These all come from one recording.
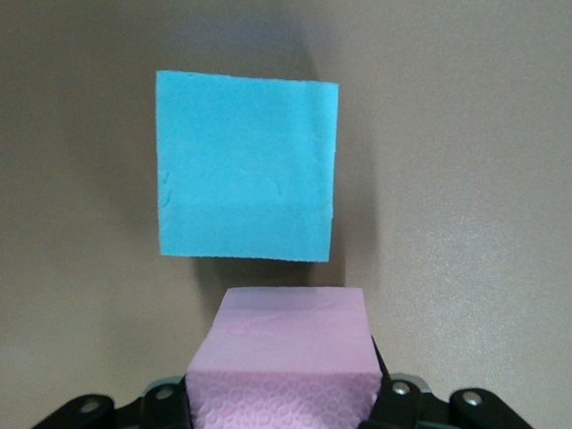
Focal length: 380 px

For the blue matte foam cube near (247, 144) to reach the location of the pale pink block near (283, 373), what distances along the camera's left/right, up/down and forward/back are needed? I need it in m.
right by 0.013 m; down by 0.069 m; back by 0.014 m

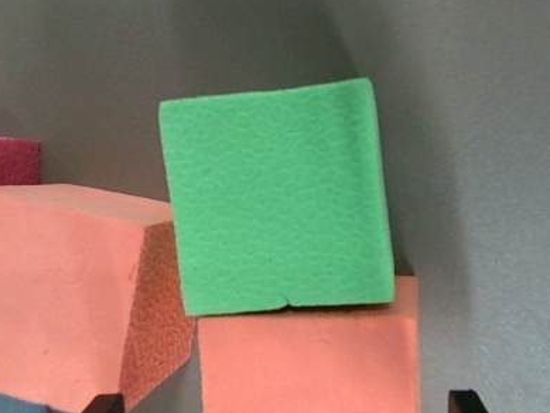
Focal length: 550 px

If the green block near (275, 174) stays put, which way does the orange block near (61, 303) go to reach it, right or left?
right

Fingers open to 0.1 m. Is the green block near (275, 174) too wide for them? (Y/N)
N

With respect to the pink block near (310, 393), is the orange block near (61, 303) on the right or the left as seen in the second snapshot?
left

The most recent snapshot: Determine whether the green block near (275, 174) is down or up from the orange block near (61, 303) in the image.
up

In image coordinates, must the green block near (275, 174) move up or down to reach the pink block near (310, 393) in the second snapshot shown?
down

